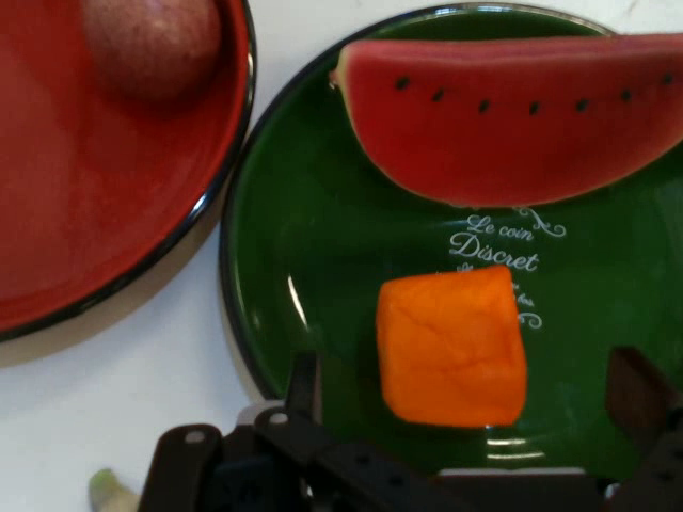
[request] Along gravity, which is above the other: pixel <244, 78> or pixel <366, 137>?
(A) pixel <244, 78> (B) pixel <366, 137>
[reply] (B) pixel <366, 137>
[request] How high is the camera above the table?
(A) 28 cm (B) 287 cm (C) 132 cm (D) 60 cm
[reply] (A) 28 cm
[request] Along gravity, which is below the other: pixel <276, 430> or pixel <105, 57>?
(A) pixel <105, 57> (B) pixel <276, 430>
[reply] (A) pixel <105, 57>
